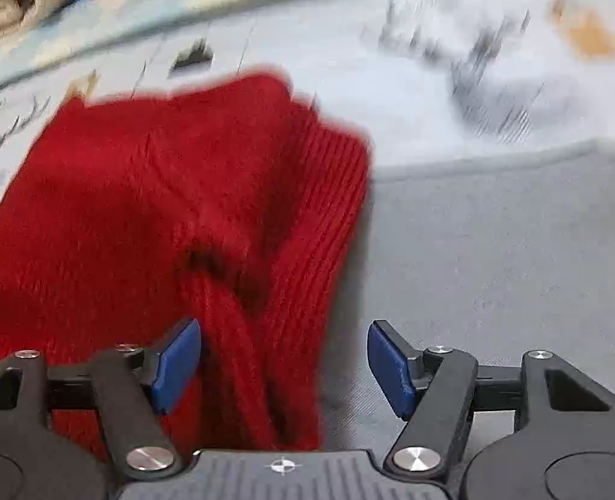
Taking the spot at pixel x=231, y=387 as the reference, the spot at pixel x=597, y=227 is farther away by nine centimetres.
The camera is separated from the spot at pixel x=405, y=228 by twenty-nine centimetres.
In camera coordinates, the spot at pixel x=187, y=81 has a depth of forty-six centimetres.
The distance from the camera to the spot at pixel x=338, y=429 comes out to twenty-three centimetres.
